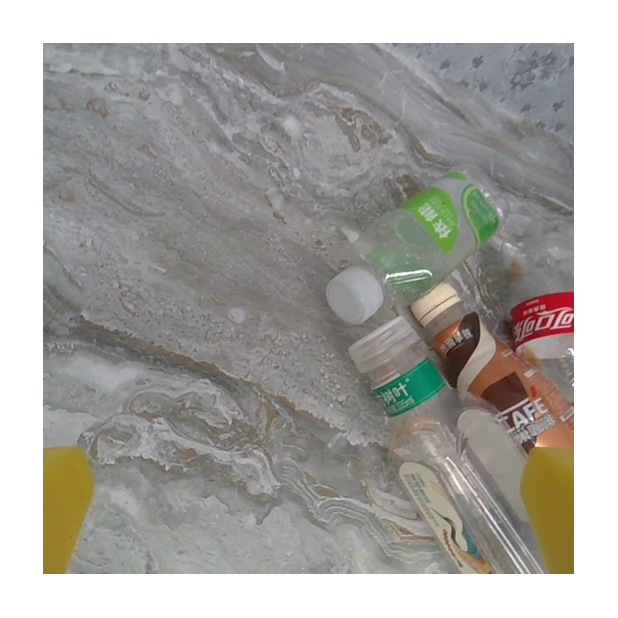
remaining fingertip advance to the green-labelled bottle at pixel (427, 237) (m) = 0.194
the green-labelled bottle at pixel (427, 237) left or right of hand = right
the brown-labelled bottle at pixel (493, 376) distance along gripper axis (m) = 0.156
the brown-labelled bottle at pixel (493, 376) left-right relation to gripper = right
